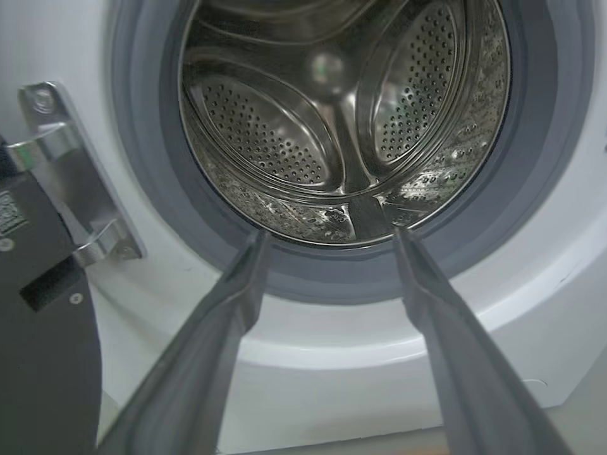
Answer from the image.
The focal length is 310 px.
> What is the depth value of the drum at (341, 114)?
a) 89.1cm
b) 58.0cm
b)
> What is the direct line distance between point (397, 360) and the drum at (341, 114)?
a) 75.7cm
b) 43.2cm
b)
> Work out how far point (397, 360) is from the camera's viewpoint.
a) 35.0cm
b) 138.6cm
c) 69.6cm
a)
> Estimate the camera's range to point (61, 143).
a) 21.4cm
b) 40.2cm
a)
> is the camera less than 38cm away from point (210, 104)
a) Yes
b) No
b)
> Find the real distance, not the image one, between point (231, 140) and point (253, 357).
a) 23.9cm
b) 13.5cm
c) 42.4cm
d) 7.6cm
c)
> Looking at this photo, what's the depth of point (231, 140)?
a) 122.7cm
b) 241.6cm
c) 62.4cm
c)
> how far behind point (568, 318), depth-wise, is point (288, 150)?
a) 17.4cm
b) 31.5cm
b)
